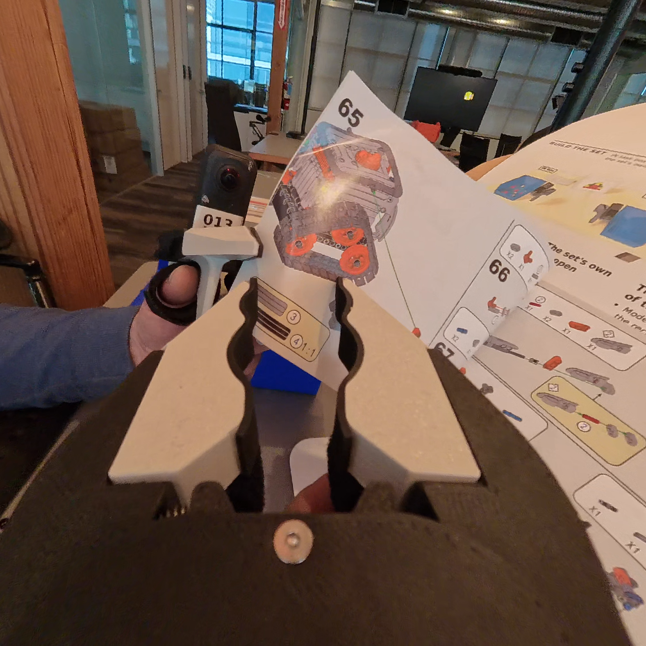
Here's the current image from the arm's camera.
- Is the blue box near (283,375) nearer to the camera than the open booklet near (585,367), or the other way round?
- The open booklet is closer to the camera.
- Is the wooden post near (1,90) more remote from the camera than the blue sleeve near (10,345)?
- yes
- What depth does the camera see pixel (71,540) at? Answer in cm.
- I'd say 5.1cm.
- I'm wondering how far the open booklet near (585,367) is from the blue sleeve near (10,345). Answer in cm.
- Approximately 46.2cm.
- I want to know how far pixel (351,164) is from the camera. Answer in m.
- 0.148m, roughly.
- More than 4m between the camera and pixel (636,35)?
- yes
